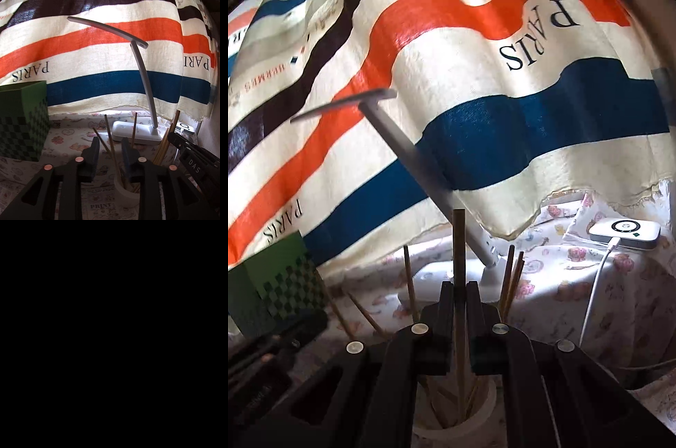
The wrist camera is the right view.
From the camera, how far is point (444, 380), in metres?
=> It's 0.19 metres away.
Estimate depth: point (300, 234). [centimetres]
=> Looks like 28 centimetres.
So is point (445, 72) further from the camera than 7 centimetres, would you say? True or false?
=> true
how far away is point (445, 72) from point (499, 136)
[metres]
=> Just about 0.07 metres.
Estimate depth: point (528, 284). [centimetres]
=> Close to 20 centimetres.
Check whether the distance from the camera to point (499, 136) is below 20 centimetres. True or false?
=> true
